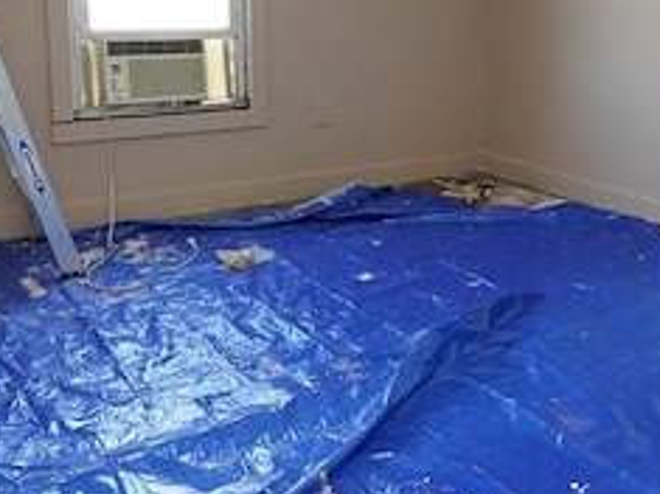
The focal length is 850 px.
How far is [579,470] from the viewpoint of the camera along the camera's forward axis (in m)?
2.04

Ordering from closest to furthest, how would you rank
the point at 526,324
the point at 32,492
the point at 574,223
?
1. the point at 32,492
2. the point at 526,324
3. the point at 574,223

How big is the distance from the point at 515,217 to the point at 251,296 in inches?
56.0

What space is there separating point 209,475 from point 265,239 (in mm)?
1758

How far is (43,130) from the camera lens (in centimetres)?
393

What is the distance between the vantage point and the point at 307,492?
201 centimetres

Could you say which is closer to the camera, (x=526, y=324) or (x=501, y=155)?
(x=526, y=324)

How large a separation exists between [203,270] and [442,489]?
170cm

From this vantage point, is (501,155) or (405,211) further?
(501,155)

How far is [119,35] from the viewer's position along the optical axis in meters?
3.99

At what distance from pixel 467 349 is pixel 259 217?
65.5 inches

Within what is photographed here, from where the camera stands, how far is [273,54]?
4282 millimetres

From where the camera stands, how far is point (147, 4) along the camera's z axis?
403 centimetres

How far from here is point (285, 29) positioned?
4.27 metres

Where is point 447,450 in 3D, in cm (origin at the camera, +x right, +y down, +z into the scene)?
(30, 49, 216)

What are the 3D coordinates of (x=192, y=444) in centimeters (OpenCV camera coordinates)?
(-31, 47, 228)

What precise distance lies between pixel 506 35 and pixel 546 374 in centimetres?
278

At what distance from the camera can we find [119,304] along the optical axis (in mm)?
3198

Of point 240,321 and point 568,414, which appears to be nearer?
point 568,414

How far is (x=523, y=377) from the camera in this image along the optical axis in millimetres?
2477

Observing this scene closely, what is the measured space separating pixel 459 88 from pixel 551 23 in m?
0.71

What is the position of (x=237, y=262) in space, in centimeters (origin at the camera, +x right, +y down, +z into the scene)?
(-34, 4, 349)

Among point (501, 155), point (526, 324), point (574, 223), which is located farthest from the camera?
point (501, 155)
